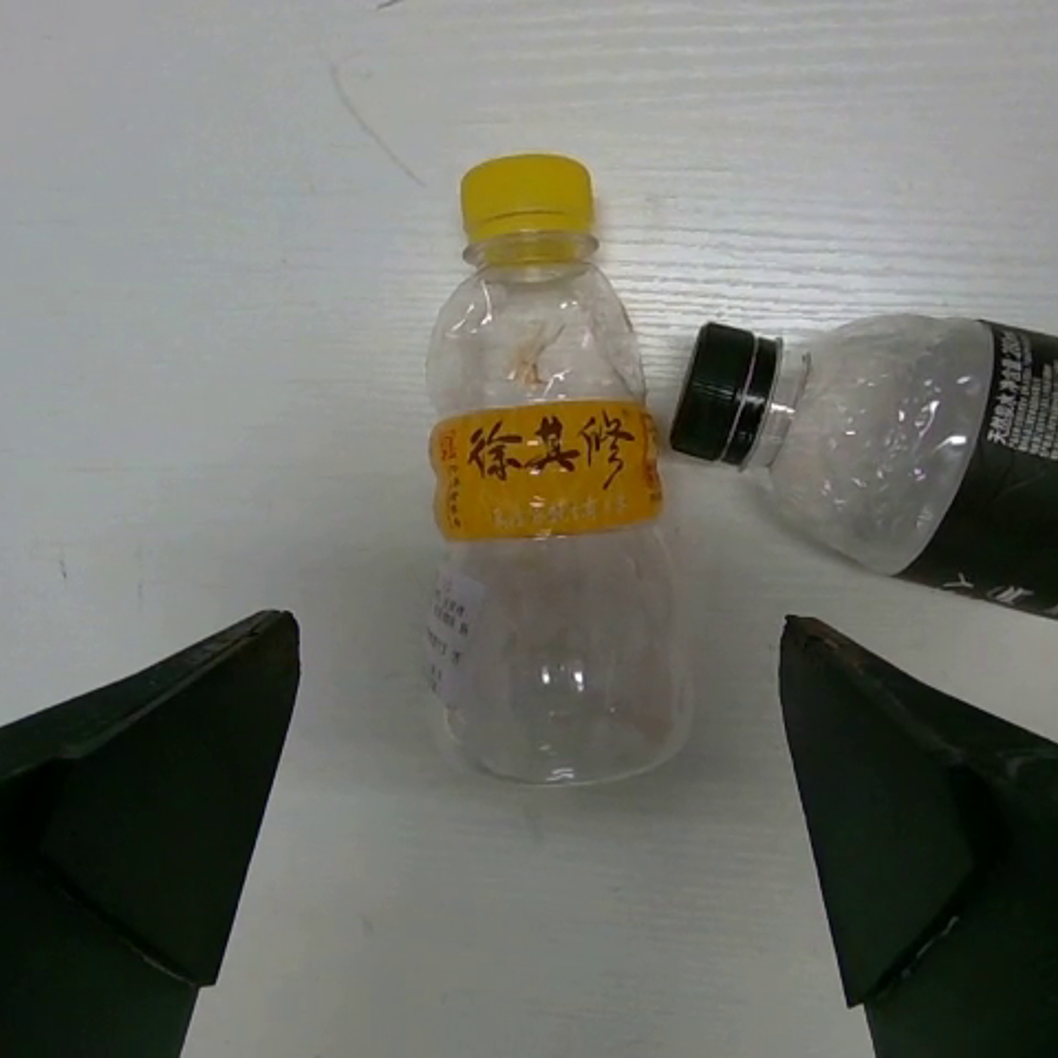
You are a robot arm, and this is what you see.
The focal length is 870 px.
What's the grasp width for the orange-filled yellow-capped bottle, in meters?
~0.052 meters
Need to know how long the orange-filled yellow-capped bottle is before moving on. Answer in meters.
~0.147 meters
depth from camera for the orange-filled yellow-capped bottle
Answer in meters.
~0.204 meters
